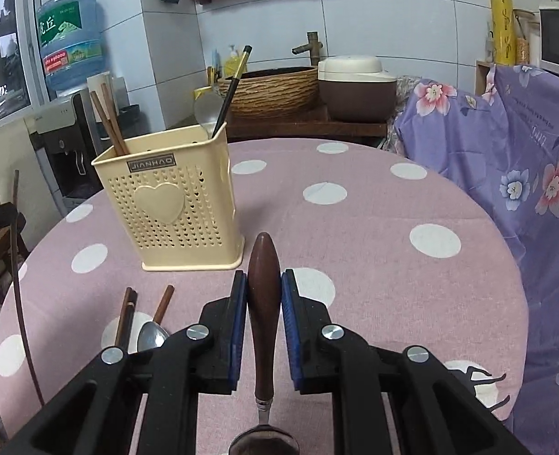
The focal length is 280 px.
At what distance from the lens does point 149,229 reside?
29.5cm

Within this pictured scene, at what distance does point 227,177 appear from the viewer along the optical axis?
28.6 centimetres

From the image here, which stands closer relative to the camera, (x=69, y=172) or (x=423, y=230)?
(x=423, y=230)

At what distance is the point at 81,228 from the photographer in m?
0.436

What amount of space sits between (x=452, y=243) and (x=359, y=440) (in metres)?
0.341

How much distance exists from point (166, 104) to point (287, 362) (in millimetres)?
1044

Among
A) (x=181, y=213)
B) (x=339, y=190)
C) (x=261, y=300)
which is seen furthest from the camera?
(x=339, y=190)

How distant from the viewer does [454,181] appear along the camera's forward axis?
669 mm

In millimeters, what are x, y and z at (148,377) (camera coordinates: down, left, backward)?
(41, 35, -62)

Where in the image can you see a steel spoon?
(151,335)

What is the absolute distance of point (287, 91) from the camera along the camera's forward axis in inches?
31.61

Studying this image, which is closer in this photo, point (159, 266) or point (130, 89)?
point (159, 266)

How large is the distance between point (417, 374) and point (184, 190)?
0.252m

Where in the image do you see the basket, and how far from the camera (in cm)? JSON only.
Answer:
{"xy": [172, 205], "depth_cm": 27.1}

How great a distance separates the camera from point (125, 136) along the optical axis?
95.1 centimetres

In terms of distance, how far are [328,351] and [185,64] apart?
126.9 centimetres

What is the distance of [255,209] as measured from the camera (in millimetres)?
428

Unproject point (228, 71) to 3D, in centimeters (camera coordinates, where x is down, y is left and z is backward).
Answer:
(-69.1, 21.9, -109.5)

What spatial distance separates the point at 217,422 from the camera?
0.178m
